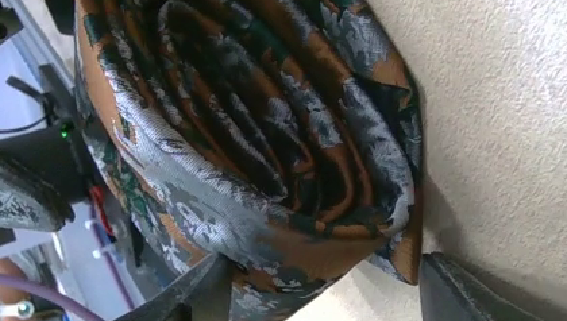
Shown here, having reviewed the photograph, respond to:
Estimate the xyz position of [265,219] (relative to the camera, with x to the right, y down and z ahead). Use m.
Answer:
(-0.004, 0.012, 0.122)

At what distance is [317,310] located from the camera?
0.713 feet

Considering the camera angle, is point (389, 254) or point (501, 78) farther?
point (389, 254)

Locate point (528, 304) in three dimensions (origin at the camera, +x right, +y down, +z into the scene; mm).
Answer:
(54, 31, 122)

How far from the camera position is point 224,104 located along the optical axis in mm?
144

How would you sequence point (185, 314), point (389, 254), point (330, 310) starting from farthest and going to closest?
point (330, 310) → point (389, 254) → point (185, 314)

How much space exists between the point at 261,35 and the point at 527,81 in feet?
0.216

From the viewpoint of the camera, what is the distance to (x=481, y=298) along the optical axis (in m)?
0.103

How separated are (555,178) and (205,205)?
7.1 centimetres

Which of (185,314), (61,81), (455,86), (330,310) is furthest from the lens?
(61,81)

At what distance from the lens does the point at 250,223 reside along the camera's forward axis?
4.89 inches

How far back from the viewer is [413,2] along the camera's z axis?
0.416 ft

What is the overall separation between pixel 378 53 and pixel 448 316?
0.199 feet

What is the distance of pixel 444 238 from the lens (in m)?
0.141

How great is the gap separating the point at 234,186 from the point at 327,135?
2.9 centimetres

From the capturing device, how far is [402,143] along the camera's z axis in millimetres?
136

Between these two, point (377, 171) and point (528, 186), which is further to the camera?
point (377, 171)

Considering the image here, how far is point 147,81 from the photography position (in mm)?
131

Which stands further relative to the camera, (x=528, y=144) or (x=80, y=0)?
(x=80, y=0)

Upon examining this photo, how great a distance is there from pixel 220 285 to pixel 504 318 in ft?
0.207

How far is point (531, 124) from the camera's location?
0.109 meters

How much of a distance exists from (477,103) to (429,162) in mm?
22

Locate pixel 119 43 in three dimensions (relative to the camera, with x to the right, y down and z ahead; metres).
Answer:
(-0.035, -0.025, 0.131)
